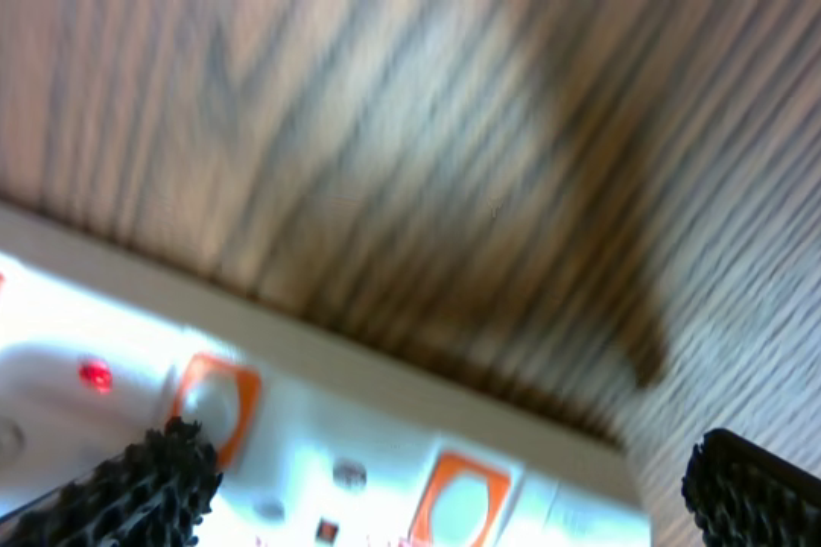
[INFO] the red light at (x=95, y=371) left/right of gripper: left
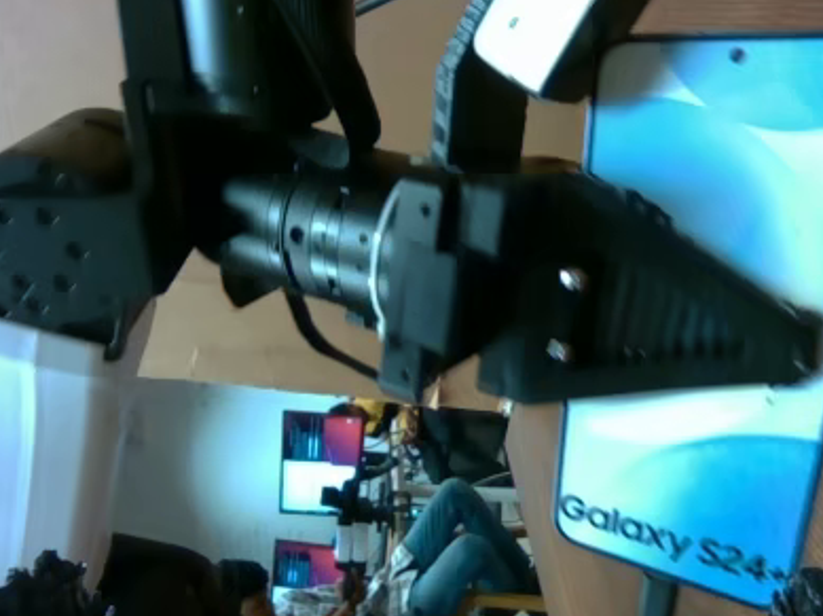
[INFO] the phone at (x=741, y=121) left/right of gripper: right
